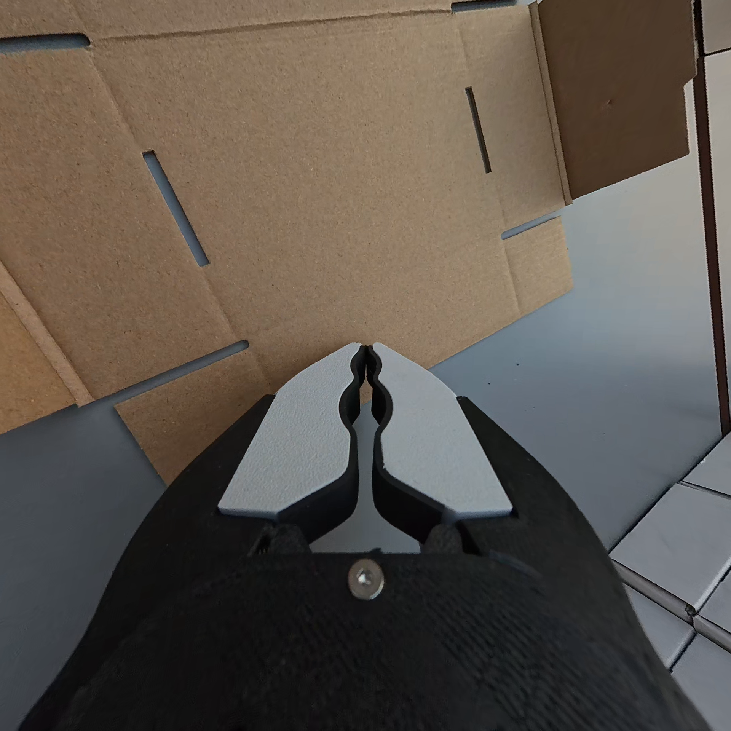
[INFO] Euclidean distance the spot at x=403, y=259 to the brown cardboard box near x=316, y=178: 5.3 cm
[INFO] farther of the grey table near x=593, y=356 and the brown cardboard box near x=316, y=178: the grey table
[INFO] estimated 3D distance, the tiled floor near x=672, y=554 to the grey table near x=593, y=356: 16.5 cm
